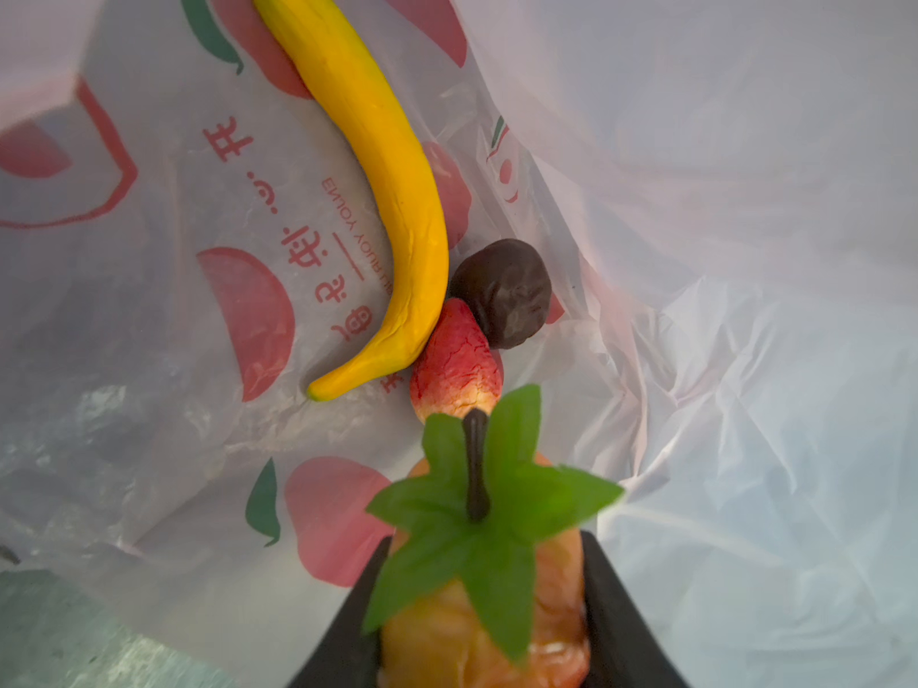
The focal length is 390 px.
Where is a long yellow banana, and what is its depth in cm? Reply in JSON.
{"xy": [390, 196], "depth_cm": 19.6}
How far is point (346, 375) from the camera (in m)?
0.18
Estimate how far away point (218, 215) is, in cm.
15.9
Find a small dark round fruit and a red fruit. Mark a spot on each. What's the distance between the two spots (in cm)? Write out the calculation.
Small dark round fruit: at (501, 290), depth ≈ 21.9 cm
Red fruit: at (456, 364), depth ≈ 20.1 cm
Gap in the image plane ≈ 4.5 cm
Depth gap = 21.9 − 20.1 = 1.8 cm
Distance = √(gap in the image plane² + depth gap²) = √(4.5² + 1.8²) = 4.8 cm
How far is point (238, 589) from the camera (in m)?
0.17
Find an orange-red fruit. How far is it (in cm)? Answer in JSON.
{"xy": [456, 642], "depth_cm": 6.4}
